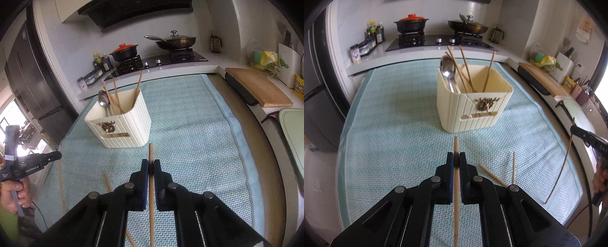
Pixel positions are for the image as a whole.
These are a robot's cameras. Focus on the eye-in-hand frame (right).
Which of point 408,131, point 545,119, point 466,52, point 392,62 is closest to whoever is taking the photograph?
point 408,131

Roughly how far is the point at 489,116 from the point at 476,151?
0.311 ft

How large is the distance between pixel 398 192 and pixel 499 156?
25.8cm

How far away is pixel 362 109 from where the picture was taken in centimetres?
30.7

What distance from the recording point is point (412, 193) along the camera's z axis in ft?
0.22

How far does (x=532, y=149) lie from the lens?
301 mm

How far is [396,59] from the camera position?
487 millimetres

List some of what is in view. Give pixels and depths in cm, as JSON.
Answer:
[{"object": "teal mat", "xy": [389, 132], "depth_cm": 27.1}]

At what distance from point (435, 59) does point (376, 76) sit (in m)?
0.32

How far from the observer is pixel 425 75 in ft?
1.48

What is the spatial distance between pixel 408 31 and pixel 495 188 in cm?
89.9

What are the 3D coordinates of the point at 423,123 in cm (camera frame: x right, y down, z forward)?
(-8.4, -0.8, 30.4)

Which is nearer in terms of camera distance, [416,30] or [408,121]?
[408,121]

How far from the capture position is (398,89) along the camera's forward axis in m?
0.38

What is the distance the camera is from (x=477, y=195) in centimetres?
6.6

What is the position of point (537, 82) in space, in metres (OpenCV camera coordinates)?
(0.442, -0.231, 0.479)

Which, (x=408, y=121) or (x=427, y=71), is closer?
(x=408, y=121)

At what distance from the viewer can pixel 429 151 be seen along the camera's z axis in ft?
0.87
